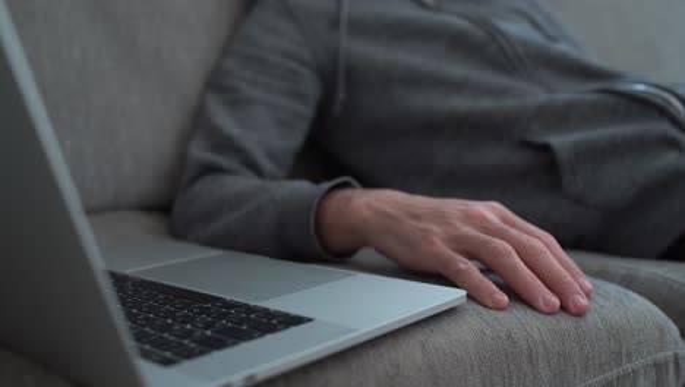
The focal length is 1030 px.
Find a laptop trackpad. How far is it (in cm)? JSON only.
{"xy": [242, 276], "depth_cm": 55.6}
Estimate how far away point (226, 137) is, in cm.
72.6
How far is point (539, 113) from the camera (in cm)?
72.6
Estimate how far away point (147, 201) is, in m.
0.774
